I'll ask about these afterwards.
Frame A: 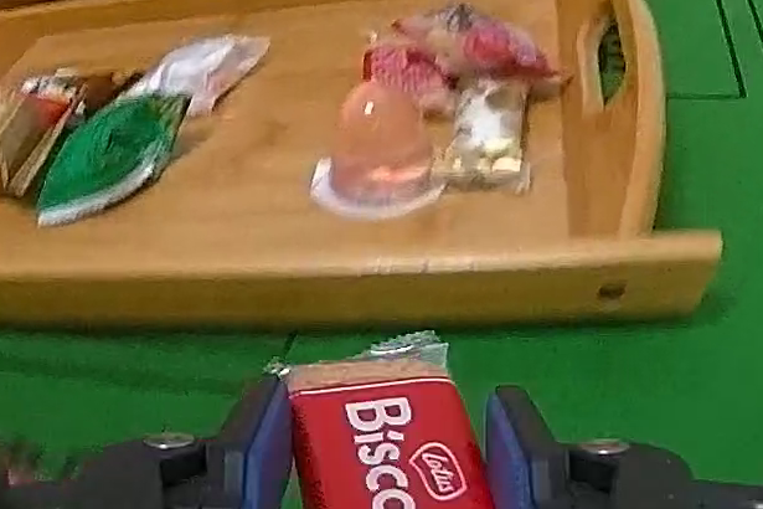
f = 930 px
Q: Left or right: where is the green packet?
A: left
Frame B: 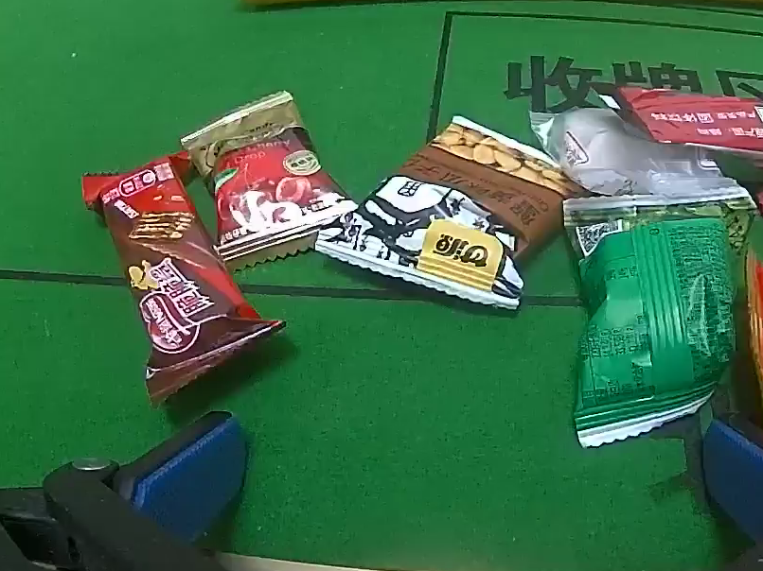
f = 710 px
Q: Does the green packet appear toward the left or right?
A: right
